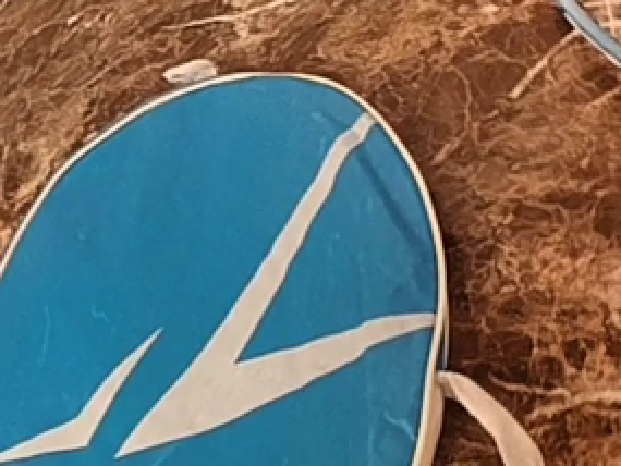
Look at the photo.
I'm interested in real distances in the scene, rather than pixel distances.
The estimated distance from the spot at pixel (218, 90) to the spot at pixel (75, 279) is 10 centimetres.
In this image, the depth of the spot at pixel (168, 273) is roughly 28 centimetres.
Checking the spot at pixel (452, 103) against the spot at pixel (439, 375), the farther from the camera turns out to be the spot at pixel (452, 103).
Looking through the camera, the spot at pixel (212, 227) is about 28 centimetres away.
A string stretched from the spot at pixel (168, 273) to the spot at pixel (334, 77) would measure 11 centimetres.
